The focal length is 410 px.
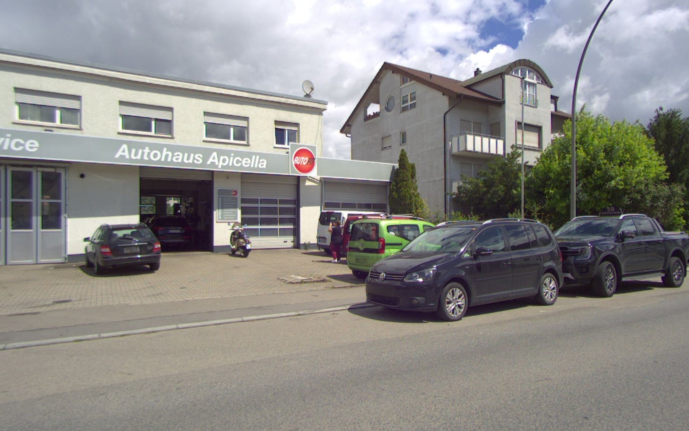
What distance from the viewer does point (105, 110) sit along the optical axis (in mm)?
16015

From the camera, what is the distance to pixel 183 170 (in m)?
17.7

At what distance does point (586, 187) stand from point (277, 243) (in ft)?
48.1

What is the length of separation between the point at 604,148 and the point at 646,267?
33.8 ft

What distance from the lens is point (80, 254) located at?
15.5 m

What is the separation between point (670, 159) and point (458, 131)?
11224 millimetres

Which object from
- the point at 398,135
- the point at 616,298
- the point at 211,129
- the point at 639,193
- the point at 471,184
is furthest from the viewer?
the point at 398,135

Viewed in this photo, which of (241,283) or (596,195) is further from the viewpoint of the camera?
(596,195)

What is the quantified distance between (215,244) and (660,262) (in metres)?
15.8

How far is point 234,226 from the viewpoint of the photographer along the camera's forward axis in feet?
56.9

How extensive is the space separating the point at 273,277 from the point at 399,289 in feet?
18.1

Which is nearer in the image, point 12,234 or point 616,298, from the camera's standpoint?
point 616,298

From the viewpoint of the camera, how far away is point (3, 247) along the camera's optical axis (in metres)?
14.2

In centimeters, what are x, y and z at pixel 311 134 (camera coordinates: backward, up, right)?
(-2068, 393, -168)

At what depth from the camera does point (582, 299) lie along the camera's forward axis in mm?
8331

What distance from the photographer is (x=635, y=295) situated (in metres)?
8.75

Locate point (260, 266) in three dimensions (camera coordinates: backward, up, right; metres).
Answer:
(-13.41, -1.61, -2.80)

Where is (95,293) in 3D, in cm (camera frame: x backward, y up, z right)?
(-871, -163, -541)

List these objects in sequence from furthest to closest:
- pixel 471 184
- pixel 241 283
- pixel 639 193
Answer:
1. pixel 471 184
2. pixel 639 193
3. pixel 241 283

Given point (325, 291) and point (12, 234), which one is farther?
point (12, 234)

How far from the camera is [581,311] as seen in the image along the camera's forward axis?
704 cm

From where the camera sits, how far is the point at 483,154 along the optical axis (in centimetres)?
2796

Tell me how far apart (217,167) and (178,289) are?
377 inches
